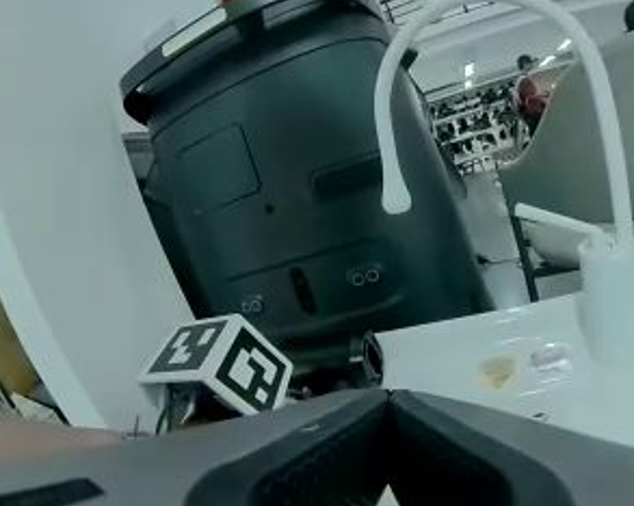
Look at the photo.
**Question:** Estimate the extra distance from the camera to the spot at column 524, row 48 compared with the spot at column 587, row 48. I need it in cm. No need to be exact. Digits only.
**Answer:** 392

**Question:** The spot at column 345, row 305 and the spot at column 487, row 96: which is further from the camera?
**Answer:** spot at column 487, row 96

**Question:** The spot at column 135, row 195 vs the spot at column 120, row 22, which is nearer the lens?
**Answer:** spot at column 135, row 195

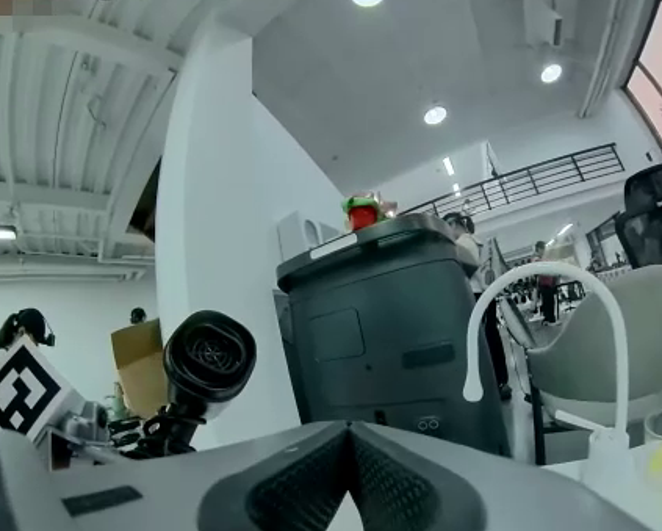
**Question:** The spot at column 420, row 334 and the spot at column 212, row 116: which is further from the camera?
**Answer:** spot at column 212, row 116

**Question:** The spot at column 307, row 179 vs the spot at column 232, row 408, which is nearer the lens?
**Answer:** spot at column 232, row 408

